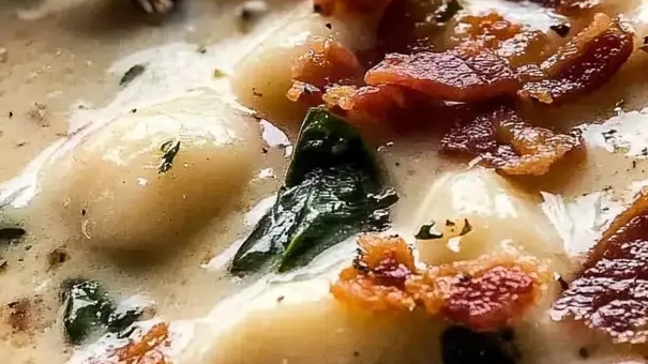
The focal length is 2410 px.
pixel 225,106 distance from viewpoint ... 13.4 in
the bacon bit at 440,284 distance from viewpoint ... 12.1 in
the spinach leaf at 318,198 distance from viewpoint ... 12.8 in
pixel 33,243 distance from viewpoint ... 13.3 in
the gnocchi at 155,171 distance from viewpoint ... 12.9 in
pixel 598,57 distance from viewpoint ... 12.9 in
